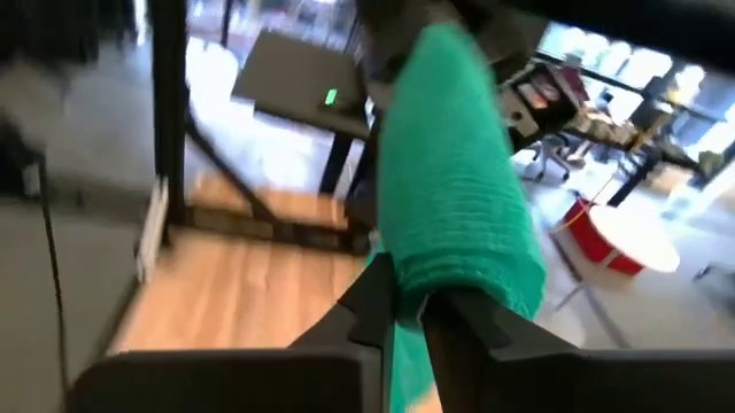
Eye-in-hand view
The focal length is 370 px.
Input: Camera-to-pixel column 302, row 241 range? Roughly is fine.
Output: 29 in.
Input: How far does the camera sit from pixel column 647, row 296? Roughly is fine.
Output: 94 in.
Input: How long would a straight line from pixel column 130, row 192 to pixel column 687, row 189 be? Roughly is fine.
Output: 190 in.
